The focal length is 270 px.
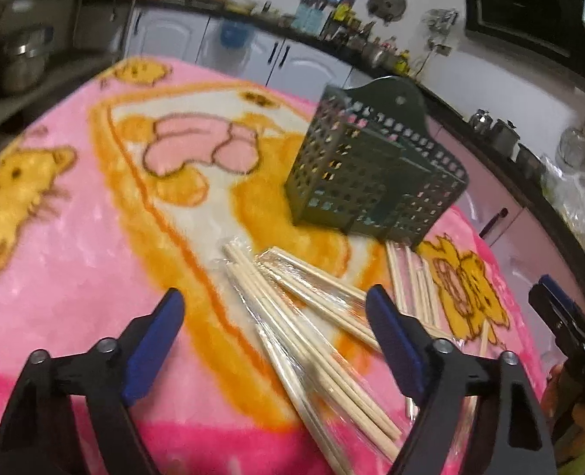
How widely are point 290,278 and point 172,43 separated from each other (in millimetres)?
1425

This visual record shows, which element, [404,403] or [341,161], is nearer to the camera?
[404,403]

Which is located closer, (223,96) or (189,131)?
(189,131)

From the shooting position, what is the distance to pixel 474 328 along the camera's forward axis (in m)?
0.256

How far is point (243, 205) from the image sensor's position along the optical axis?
0.236m

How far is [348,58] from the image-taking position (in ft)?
3.935

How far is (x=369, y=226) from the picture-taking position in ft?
0.903

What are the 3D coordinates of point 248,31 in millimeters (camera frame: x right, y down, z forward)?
(-190, -985, 985)

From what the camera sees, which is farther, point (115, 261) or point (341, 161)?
point (341, 161)

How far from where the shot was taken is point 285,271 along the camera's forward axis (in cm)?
20.1

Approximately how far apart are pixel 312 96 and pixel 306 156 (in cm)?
131.1

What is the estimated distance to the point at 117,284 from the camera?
13.7 cm

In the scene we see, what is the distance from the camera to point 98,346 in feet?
0.211

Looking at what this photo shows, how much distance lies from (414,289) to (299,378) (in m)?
0.164

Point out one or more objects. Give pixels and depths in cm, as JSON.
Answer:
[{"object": "dark green slotted utensil holder", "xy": [375, 175], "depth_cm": 22.5}]

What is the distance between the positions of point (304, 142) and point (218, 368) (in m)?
0.216

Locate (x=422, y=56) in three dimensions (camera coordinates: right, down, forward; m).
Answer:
(0.948, -1.241, 1.380)

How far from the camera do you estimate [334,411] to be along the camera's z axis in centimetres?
13.9
